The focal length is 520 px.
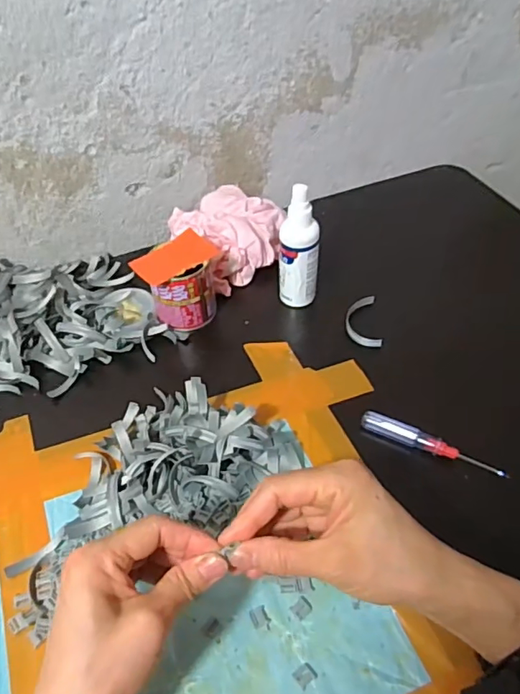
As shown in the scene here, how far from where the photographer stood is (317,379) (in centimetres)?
50.6

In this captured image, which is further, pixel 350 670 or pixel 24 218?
pixel 24 218

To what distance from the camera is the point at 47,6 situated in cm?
47.5

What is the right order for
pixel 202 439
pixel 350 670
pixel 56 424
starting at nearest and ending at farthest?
1. pixel 350 670
2. pixel 202 439
3. pixel 56 424

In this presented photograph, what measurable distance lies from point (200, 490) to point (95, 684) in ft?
0.621

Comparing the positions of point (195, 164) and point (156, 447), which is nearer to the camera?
point (156, 447)

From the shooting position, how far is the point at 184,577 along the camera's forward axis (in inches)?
11.01

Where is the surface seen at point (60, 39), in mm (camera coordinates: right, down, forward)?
(-185, -275, 493)

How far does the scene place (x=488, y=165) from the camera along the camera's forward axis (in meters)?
0.804

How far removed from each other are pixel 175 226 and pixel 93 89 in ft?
0.499

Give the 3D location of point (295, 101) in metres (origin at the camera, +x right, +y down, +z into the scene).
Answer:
(0.036, -0.272, 0.623)

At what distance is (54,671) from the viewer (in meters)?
0.233

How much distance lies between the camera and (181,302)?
525mm

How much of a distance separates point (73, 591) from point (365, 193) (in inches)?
23.45

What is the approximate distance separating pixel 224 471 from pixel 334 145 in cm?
45.3

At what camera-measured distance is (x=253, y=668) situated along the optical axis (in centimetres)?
32.7

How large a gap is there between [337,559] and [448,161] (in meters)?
0.651

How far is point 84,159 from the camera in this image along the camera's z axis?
0.567 meters

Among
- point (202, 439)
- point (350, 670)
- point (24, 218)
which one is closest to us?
point (350, 670)

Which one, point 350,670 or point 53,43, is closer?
point 350,670

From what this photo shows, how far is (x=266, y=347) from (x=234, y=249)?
124 millimetres

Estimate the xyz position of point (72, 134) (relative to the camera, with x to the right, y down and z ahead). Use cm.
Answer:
(-19.6, -21.3, 54.8)

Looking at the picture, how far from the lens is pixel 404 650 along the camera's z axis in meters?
0.337
